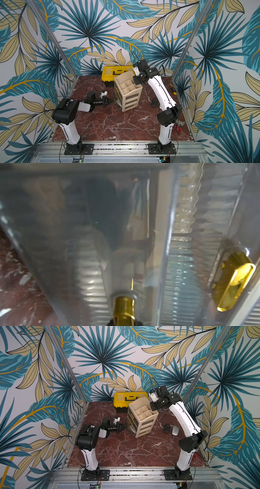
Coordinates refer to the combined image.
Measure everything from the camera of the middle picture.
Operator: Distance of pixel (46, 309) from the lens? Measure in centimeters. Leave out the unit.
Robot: 16
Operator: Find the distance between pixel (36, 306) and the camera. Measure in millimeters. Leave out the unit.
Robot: 149
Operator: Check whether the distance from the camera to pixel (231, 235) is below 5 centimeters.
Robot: no
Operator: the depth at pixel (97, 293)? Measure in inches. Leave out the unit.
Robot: 4
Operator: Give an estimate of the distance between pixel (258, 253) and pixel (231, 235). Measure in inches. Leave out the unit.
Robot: 1
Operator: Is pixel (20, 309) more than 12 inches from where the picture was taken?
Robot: no
